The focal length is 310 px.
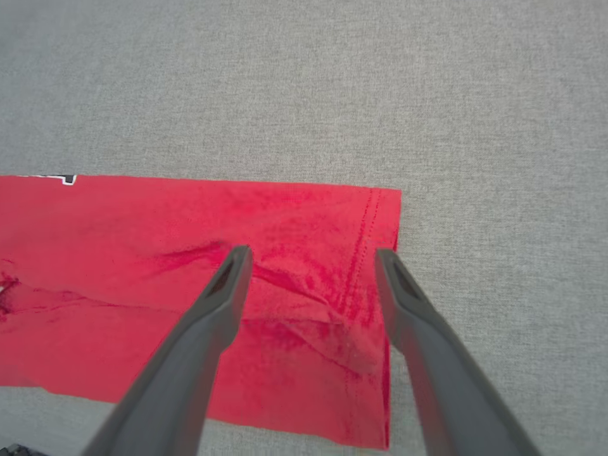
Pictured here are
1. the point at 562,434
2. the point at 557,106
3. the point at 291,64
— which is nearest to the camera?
the point at 562,434

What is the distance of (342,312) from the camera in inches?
6.21

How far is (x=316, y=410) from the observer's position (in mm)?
168

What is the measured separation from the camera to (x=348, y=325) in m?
0.16

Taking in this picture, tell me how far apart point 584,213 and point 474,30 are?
13.3cm

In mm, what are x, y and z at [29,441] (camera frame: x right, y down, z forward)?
(-201, 157, 214)

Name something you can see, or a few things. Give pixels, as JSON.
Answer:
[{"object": "stitched hem", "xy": [368, 253]}]

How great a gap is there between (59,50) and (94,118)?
0.338 ft

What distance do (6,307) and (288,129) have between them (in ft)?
0.81

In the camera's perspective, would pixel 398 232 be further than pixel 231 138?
No

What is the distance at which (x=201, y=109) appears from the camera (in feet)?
0.73

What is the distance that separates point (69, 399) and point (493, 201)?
0.30 m

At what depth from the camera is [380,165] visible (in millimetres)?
188

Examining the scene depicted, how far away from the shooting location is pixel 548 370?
152 millimetres

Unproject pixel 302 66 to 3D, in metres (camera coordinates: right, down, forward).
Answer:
(-0.001, -0.112, 0.214)

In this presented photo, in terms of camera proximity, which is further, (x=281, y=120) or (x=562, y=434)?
(x=281, y=120)

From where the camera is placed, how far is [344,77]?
0.676ft

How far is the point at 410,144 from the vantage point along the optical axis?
0.19 meters
